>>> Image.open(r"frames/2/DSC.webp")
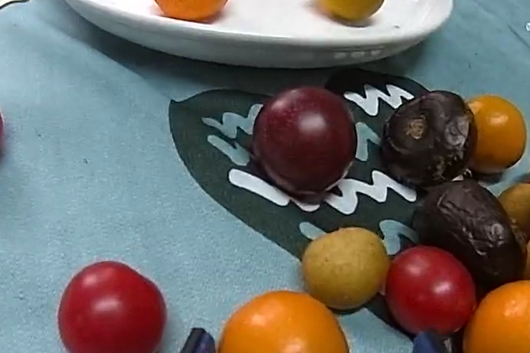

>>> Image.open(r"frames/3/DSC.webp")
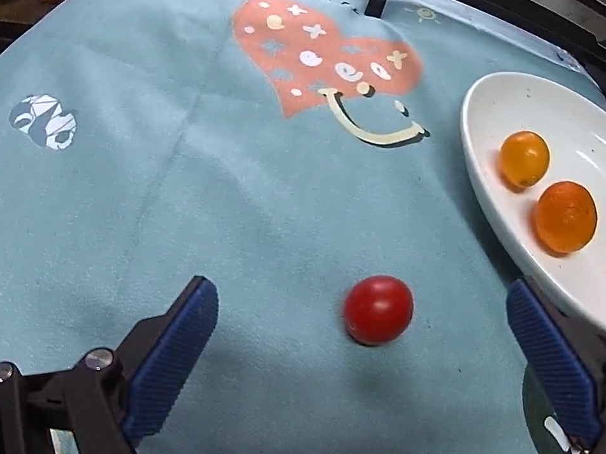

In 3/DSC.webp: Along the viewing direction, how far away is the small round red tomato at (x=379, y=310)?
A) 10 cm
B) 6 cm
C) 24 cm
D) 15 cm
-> D
